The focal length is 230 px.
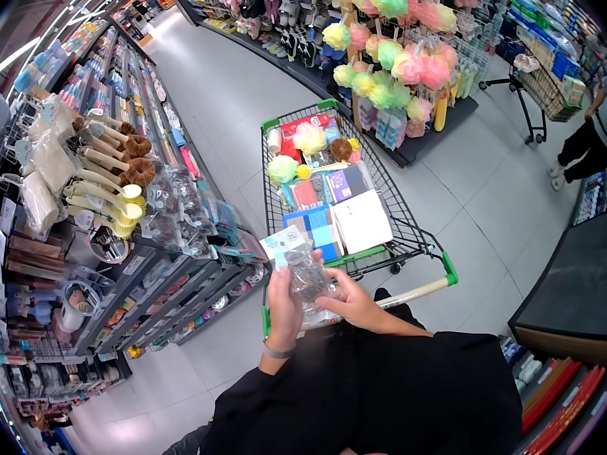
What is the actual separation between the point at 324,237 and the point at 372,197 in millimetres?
236

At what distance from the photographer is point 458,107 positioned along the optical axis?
159.1 centimetres

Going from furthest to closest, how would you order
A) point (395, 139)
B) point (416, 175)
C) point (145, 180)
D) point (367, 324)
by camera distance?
point (416, 175) > point (395, 139) > point (145, 180) > point (367, 324)

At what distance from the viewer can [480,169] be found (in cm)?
151.0

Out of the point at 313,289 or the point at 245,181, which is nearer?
the point at 313,289

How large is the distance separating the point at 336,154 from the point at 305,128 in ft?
0.545

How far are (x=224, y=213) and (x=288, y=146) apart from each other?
43.9 centimetres

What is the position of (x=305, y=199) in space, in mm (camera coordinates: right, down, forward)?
(9, -110, 912)

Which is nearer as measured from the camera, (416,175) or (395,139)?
(395,139)

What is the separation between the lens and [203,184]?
171.9 cm

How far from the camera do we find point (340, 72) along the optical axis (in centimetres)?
101.5

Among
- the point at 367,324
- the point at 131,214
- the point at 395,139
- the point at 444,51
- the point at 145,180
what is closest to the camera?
the point at 367,324

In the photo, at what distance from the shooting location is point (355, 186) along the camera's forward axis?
2.804ft

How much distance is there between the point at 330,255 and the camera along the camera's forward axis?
2.694ft

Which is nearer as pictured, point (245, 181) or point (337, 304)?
point (337, 304)

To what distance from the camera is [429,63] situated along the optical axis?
64.1 centimetres

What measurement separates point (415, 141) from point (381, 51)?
954 mm

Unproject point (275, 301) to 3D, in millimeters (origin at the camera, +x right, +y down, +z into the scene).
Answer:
(-43, 114, 346)

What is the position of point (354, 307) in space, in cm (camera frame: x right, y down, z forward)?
(8.0, 12.6, 34.5)

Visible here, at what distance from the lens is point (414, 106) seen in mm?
935

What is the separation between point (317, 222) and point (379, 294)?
329 millimetres

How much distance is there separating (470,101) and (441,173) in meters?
1.001

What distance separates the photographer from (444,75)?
64.7cm
